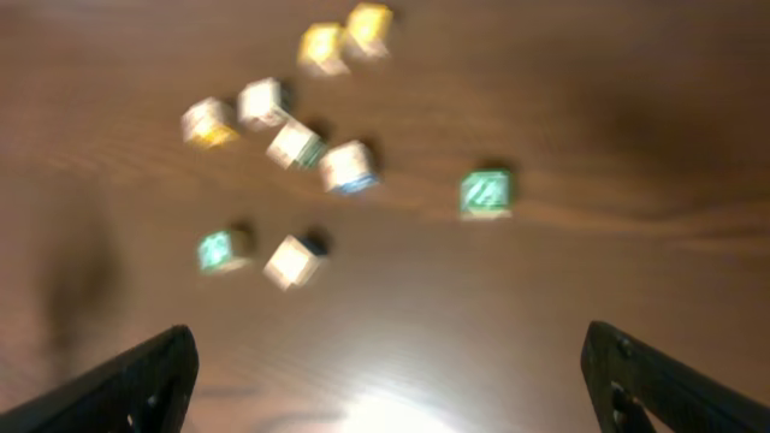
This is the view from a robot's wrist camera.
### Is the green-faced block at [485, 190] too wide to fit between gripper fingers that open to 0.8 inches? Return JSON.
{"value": true}

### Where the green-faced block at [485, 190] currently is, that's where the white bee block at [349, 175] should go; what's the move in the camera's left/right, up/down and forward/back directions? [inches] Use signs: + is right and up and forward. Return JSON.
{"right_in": 4.1, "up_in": -0.6, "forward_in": -1.4}

